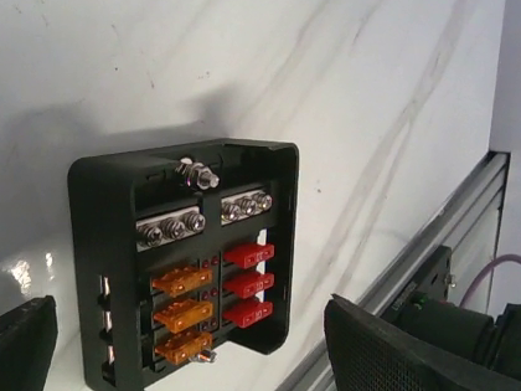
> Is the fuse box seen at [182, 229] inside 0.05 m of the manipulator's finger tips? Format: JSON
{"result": true}
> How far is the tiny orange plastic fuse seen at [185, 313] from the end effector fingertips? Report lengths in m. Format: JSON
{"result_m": 0.011}
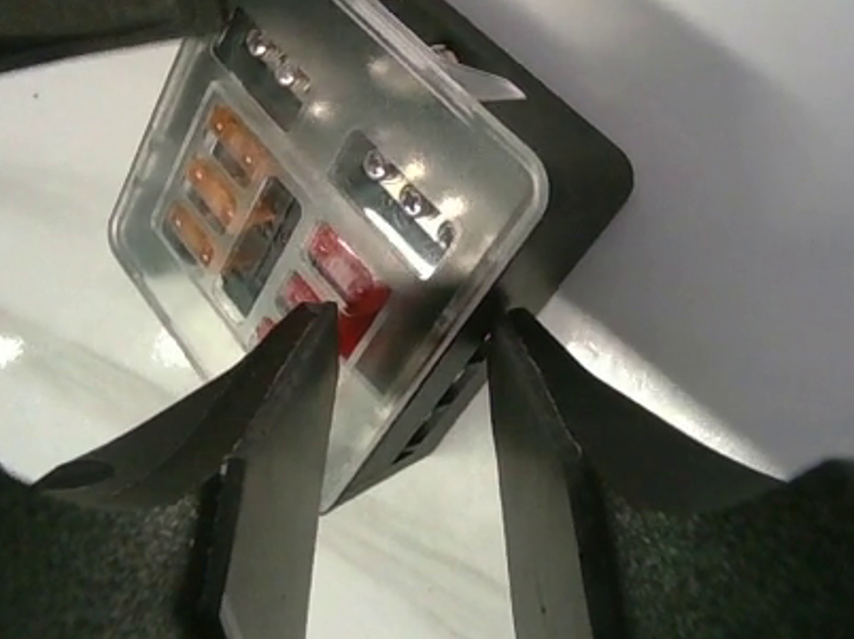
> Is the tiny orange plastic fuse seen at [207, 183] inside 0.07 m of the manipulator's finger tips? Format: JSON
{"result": true}
